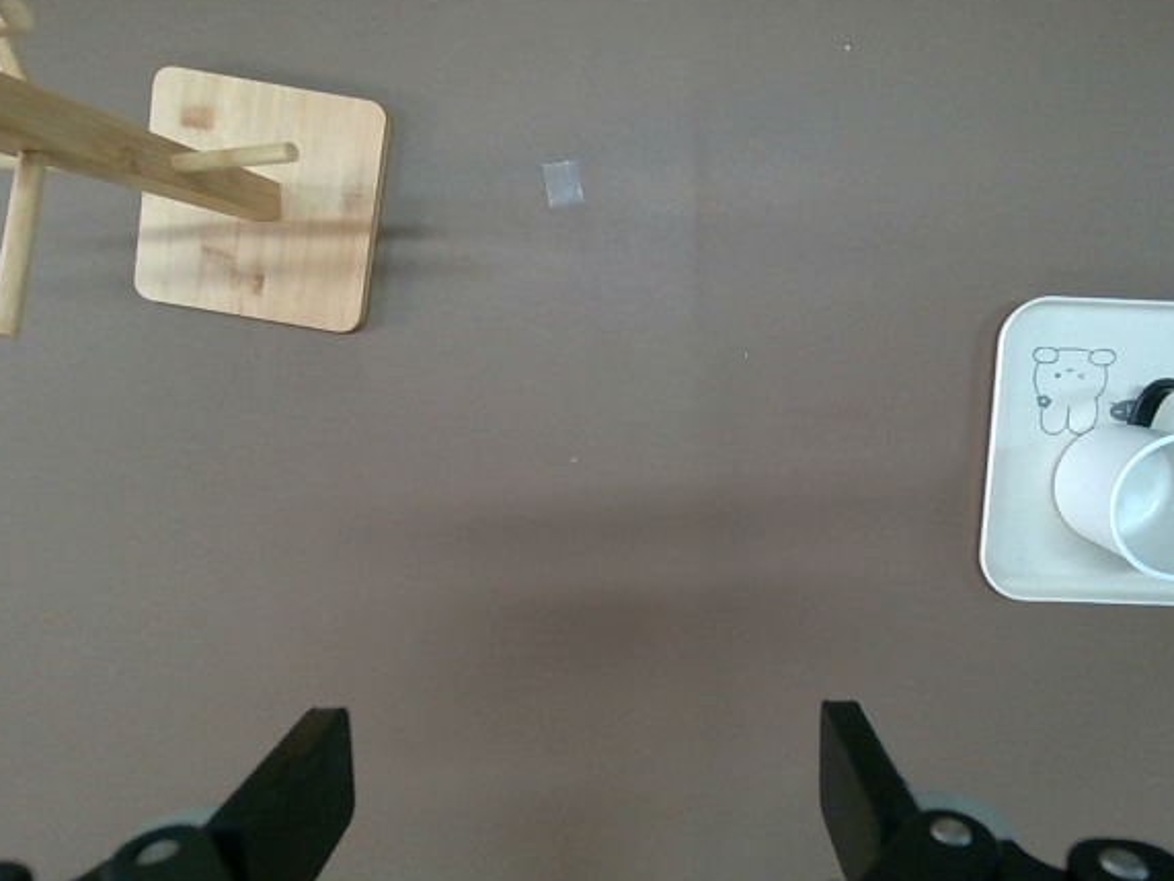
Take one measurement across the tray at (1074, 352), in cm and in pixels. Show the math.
True span ≈ 21.8 cm
Edges: (1134, 602), (1144, 302)
Span in the image = √((1144 - 1134)² + (602 - 302)²) = 300 px
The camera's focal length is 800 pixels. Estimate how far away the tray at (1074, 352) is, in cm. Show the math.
Depth = focal length × true span / span in the image = 800 × 21.8 / 300 = 58.1 cm
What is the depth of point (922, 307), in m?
0.562
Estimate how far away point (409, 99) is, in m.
0.548
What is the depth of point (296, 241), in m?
0.552
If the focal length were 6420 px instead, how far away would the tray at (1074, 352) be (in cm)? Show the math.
Depth = focal length × true span / span in the image = 6420 × 21.8 / 300 = 466.5 cm
